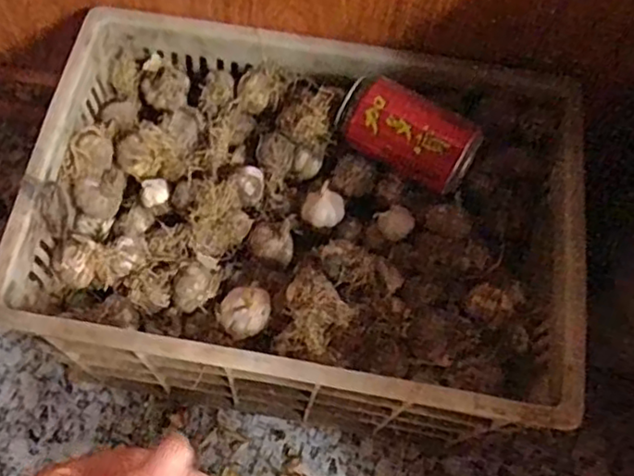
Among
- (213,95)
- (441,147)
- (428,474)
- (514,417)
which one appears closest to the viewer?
(514,417)

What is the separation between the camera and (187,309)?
1.792 feet

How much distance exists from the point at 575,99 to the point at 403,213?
16.8cm

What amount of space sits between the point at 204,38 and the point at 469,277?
0.32 meters

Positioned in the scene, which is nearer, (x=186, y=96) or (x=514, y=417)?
(x=514, y=417)

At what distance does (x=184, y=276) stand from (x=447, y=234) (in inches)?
8.79

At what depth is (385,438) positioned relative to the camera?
0.69 meters

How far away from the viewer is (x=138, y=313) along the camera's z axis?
562mm

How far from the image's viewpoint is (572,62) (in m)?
0.56

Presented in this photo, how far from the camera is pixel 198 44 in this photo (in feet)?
1.99

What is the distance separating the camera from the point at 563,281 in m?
0.53

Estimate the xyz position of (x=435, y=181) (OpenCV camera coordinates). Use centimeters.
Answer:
(9.6, -4.6, 54.6)

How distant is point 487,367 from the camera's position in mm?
540

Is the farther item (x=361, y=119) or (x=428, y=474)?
(x=428, y=474)

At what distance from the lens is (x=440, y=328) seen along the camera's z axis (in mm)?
529

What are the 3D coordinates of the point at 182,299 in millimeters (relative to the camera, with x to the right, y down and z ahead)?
(-110, 51, 540)

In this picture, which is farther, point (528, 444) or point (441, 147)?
point (528, 444)

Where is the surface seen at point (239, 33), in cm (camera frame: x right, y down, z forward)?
(-7.0, -18.4, 59.5)

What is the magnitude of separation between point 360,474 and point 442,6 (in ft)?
1.48

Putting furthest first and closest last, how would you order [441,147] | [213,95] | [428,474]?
[428,474], [213,95], [441,147]

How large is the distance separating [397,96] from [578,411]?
0.27 meters

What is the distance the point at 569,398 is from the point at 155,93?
0.43 meters

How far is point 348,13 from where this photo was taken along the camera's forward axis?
1.871 ft
